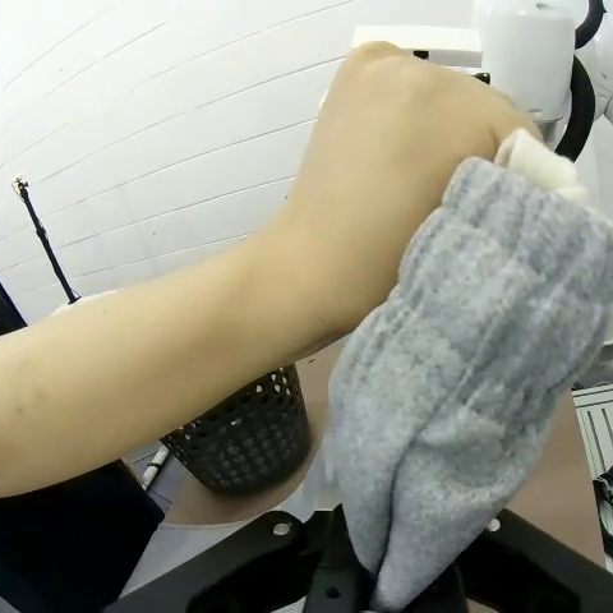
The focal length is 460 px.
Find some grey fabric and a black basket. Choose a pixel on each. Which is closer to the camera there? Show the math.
Grey fabric: at (448, 382), depth ≈ 7.0 cm
Black basket: at (249, 443), depth ≈ 56.3 cm
Comparison: 7.0 < 56.3
Answer: grey fabric
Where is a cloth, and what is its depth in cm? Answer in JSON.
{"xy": [59, 548], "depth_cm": 47.7}
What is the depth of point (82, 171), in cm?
206.1
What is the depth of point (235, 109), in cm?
176.2
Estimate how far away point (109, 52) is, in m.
1.719
